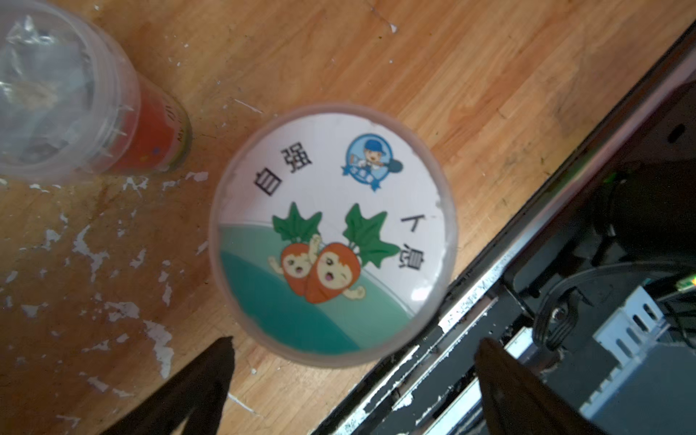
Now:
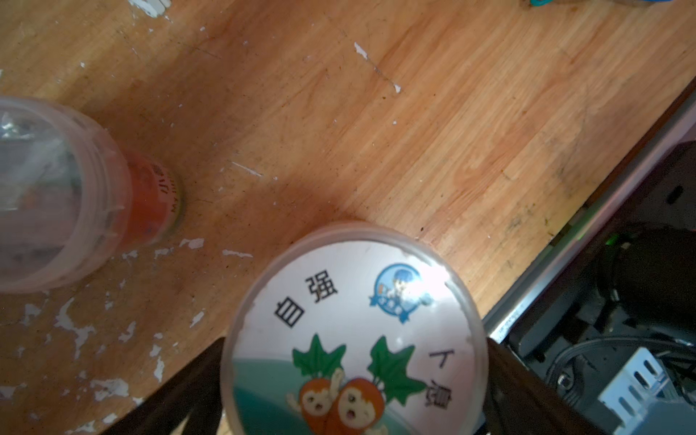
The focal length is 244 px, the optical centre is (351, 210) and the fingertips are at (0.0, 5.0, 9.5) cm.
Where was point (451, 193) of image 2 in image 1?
[446, 131]
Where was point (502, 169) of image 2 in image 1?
[498, 108]
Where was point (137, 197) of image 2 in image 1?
[144, 109]
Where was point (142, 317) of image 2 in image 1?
[151, 245]
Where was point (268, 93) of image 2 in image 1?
[268, 33]
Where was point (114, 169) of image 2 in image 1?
[124, 72]
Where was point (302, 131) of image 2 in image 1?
[301, 70]
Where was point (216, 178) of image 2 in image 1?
[219, 114]
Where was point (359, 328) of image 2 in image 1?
[333, 196]
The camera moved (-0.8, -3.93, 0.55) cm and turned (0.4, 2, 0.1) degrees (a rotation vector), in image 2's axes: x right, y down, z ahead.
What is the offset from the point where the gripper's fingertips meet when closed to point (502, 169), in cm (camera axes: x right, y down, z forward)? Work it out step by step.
Same point in image 1: (498, 108)
Lens distortion: small
With the camera's turn undone = (498, 108) rotated by (-0.4, -2, -0.1) degrees = (486, 112)
Disparity in y = 112 - 169 = -57 px
Pixels from centre = 112 - 210 = -98 px
Depth = (focal length · move down - pixels from centre · move ahead) / disparity = (244 · (-3.93) - (-98) · 0.55) / (-57) = (-958.92 - (-53.9)) / (-57) = -905.02 / (-57) = 15.9 cm
Right of the camera ≈ 9.8 cm
Down from the camera ≈ -2.5 cm
Offset = (right, down, depth) - fingertips = (9.8, -2.5, 15.9) - (0.0, 5.0, 9.5) = (9.8, -7.5, 6.4) cm
Between the fingers? no
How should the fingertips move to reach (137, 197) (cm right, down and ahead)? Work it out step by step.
Same point in image 1: (144, 109)
Lens distortion: small
With the camera's turn undone = (144, 109) rotated by (-0.4, -2, -0.1) degrees = (129, 108)
Disparity in y = 108 - 197 = -89 px
Pixels from centre = 108 - 210 = -102 px
Depth = (focal length · move down - pixels from centre · move ahead) / disparity = (244 · (-3.93) - (-102) · 0.55) / (-89) = (-958.92 - (-56.1)) / (-89) = -902.82 / (-89) = 10.1 cm
Right of the camera = (x - centre x) · depth / focal length = (137 - 351) · 10.1 / 244 = -8.9 cm
Down from the camera = (y - centre y) · depth / focal length = (197 - 210) · 10.1 / 244 = -0.5 cm
Offset = (right, down, depth) - fingertips = (-8.9, -0.5, 10.1) - (0.0, 5.0, 9.5) = (-8.9, -5.5, 0.6) cm
Between the fingers? no
